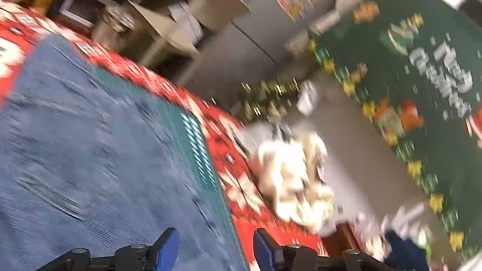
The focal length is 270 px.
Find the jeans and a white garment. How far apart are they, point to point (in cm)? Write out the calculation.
Jeans: pixel (80, 165), depth ≈ 23.9 cm
White garment: pixel (285, 168), depth ≈ 50.7 cm
Gap in the image plane ≈ 26.3 cm
Depth gap = 50.7 − 23.9 = 26.8 cm
Straight-line distance = √(gap in the image plane² + depth gap²) = √(26.3² + 26.8²) = 37.5 cm
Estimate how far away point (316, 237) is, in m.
0.592
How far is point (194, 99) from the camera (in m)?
0.593
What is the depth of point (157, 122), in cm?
38.8
